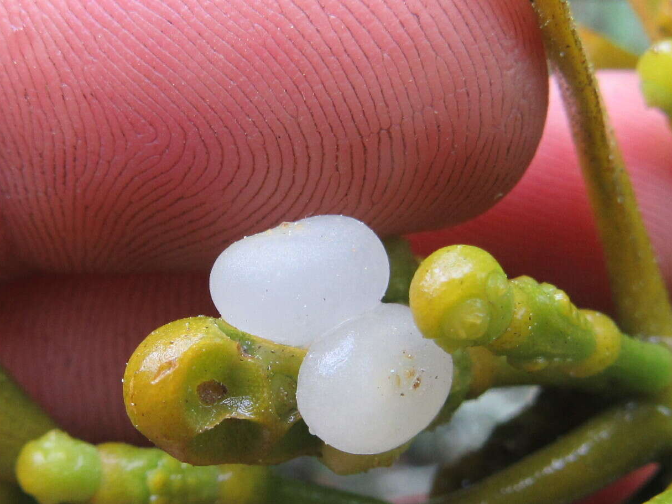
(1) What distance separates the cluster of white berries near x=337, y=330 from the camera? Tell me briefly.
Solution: The distance from the camera to the cluster of white berries near x=337, y=330 is 5.7 centimetres.
